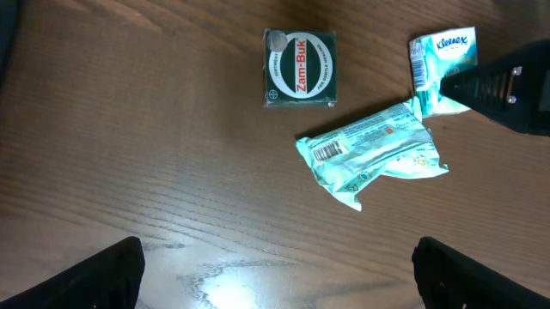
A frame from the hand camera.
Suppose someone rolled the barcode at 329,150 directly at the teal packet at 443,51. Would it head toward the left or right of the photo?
Right.
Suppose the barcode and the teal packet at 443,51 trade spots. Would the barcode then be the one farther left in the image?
No.
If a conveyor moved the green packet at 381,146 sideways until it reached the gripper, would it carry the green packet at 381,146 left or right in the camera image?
Left.
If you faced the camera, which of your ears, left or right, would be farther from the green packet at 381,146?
Right.
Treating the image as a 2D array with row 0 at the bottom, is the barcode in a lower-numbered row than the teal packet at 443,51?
Yes.
